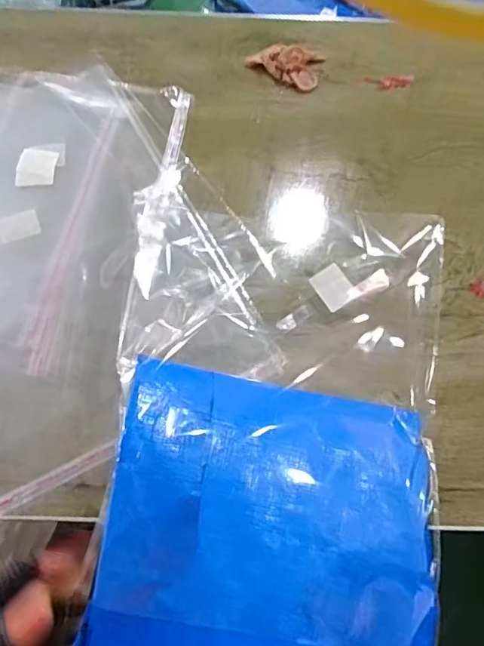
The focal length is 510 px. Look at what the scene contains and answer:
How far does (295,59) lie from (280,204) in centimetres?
19.9

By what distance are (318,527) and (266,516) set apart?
0.036 metres

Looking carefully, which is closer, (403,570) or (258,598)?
(258,598)

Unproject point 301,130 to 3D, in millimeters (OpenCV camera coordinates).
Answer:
(67, -214, 571)

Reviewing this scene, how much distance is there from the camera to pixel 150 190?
0.528 meters

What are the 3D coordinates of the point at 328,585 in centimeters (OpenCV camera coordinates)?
(5.4, 16.4, 32.1)

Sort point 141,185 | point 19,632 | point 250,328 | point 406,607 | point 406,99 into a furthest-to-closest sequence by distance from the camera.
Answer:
point 406,99
point 141,185
point 250,328
point 406,607
point 19,632

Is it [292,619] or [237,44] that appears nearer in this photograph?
[292,619]

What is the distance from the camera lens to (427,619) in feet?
1.115

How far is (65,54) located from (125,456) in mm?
510

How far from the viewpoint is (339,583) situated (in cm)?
32.3

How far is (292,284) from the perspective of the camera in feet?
1.610

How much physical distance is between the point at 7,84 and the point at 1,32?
8.3 cm

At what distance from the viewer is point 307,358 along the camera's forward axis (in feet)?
1.521

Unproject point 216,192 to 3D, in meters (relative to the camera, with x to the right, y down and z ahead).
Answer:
(-0.026, -0.136, 0.535)

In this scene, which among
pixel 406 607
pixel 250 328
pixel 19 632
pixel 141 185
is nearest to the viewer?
pixel 19 632

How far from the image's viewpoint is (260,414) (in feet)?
1.223

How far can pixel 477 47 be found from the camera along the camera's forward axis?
0.644m

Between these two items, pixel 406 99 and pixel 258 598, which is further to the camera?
pixel 406 99

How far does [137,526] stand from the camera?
316mm

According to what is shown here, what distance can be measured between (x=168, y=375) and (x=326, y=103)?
393 mm

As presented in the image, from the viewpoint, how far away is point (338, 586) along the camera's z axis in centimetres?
32.1

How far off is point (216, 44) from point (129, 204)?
0.263 m
